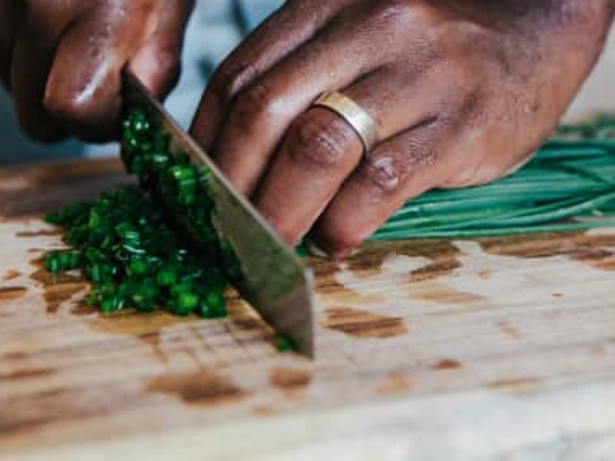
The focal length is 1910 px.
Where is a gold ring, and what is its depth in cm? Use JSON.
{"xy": [352, 117], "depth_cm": 62.0}
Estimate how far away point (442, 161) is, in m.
0.651
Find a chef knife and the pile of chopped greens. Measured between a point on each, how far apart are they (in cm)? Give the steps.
Chef knife: pixel (244, 234), depth ~ 59.2 cm
Pile of chopped greens: pixel (146, 234), depth ~ 64.4 cm
Gap in the image plane ~ 3.8 cm
Depth gap = 64.4 - 59.2 = 5.2 cm
Straight-line distance = sqrt(gap in the image plane**2 + depth gap**2) = sqrt(3.8**2 + 5.2**2) = 6.4 cm
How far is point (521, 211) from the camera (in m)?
0.682
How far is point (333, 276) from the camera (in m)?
0.645
